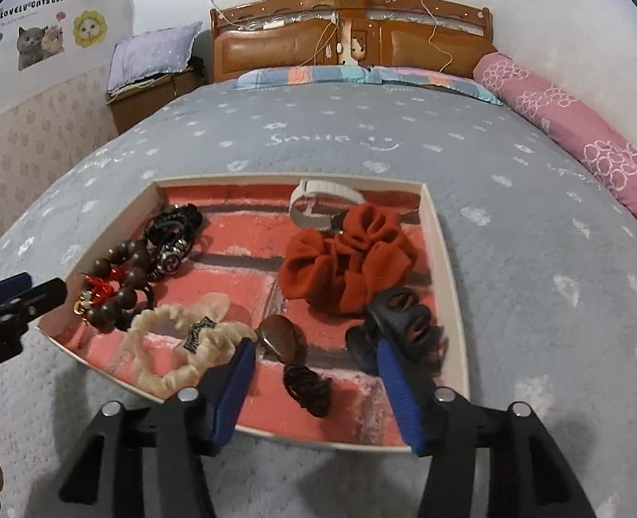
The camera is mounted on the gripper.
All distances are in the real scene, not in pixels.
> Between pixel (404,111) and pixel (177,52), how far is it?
56.5 in.
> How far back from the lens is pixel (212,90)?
44.4 in.
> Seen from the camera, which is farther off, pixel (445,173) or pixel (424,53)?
Pixel (424,53).
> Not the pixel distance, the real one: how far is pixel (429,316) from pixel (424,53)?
65.4 in.
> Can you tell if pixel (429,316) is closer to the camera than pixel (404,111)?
Yes.
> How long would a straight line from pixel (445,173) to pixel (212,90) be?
50.3 in.
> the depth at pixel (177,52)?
44.5 in.
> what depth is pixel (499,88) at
36.2 in.
